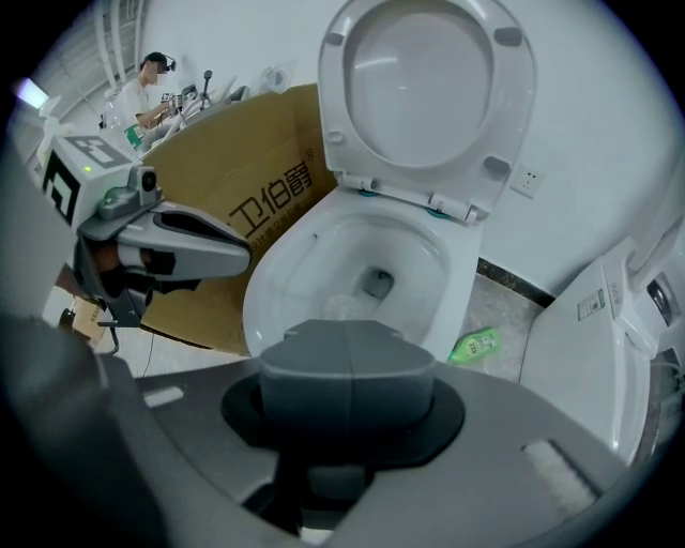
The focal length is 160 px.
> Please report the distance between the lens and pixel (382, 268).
45.6 centimeters.
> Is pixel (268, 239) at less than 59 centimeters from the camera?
Yes.
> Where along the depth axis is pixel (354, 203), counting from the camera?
35.4 centimeters.
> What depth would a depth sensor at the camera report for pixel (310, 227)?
34.4 centimeters.
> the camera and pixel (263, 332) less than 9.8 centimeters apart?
No.
